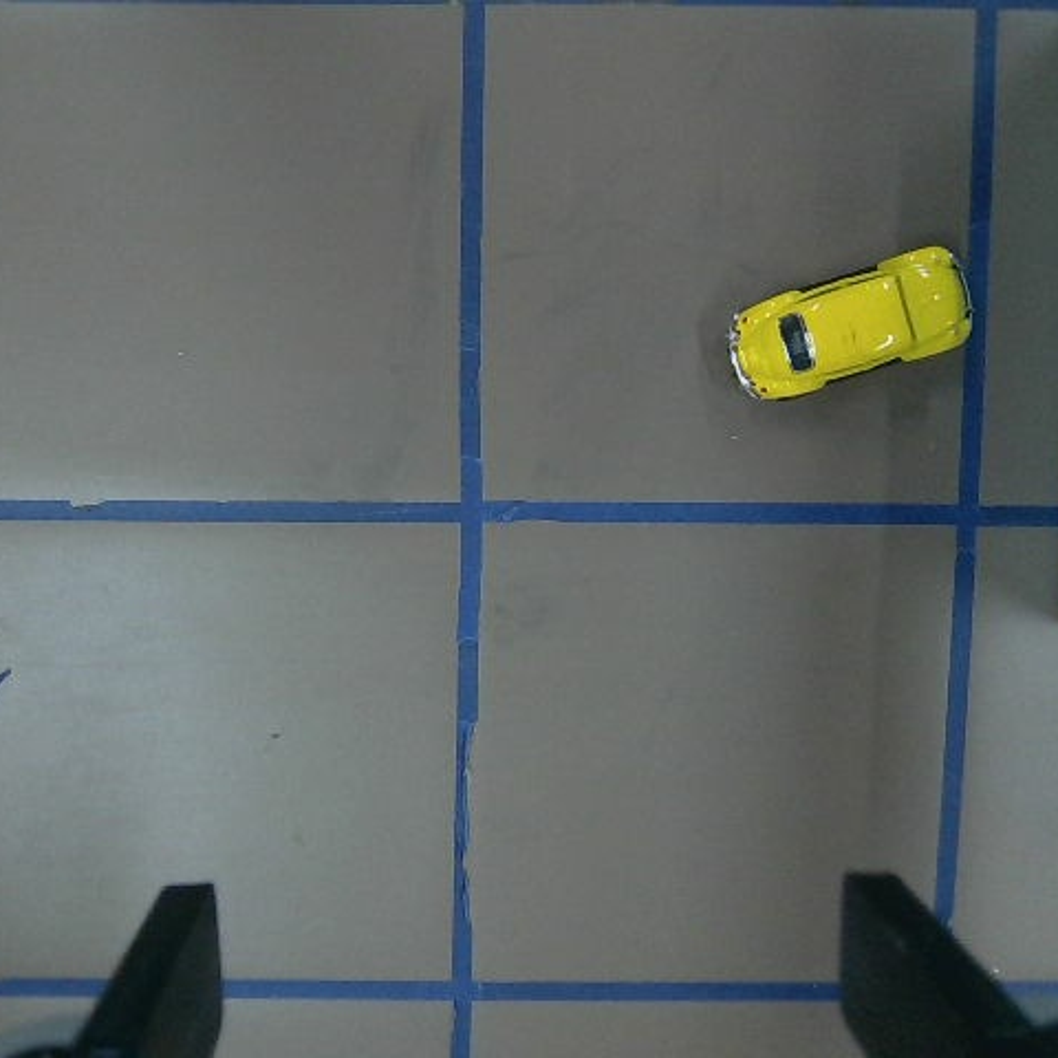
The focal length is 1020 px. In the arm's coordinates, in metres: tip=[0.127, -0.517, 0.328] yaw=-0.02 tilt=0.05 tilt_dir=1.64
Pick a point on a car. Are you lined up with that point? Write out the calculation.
Car: pixel (895, 309)
Spot straight below the gripper: (479, 622)
Error right in the image ≈ 0.183 m
Error up in the image ≈ 0.141 m
Image right, in the arm's axes = (cos(yaw), sin(yaw)) = (cos(-0.02), sin(-0.02)) = (1.000, -0.020)
Image up, in the arm's axes = (-sin(yaw), cos(yaw)) = (0.020, 1.000)
Move = error right · image right + error up · image up = 0.183 · (1.000, -0.020) + 0.141 · (0.020, 1.000) = (0.186, 0.137) m
Goal = tip + move = (0.127, -0.517) + (0.186, 0.137) = (0.313, -0.380) m
Distance to move = √(0.186² + 0.137²) = 0.231 m
Lined up (within 0.02 m)? 0.231 ≥ 0.02, so no
